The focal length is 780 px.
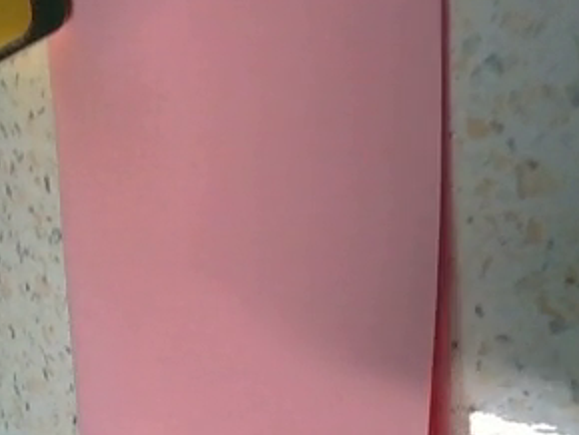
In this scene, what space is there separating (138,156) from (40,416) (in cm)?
9.5

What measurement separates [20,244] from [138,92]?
0.07 m

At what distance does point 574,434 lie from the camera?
0.10 metres

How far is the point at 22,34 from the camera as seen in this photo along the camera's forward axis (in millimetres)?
134

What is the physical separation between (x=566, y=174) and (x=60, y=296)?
0.13 metres

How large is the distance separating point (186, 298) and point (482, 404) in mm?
66

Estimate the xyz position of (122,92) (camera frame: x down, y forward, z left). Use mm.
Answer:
(-23, 153, 31)

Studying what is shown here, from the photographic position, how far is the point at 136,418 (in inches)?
6.86

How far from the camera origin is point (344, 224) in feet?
0.39

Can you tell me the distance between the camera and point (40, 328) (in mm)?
199

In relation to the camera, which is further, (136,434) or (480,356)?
(136,434)

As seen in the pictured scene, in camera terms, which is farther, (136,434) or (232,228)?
(136,434)

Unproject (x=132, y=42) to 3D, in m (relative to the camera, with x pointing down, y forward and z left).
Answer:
(-0.031, 0.148, 0.028)

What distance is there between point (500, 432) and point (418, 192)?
0.114ft

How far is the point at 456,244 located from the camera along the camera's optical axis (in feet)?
0.34

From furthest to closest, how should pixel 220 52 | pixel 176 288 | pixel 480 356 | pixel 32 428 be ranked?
pixel 32 428
pixel 176 288
pixel 220 52
pixel 480 356

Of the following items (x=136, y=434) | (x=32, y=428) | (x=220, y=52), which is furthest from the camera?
(x=32, y=428)

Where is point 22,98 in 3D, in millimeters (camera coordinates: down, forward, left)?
(-26, 182, 59)

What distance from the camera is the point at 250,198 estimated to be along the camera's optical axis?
0.13 meters

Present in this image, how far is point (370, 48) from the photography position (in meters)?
0.11

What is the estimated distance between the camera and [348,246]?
11.8 cm
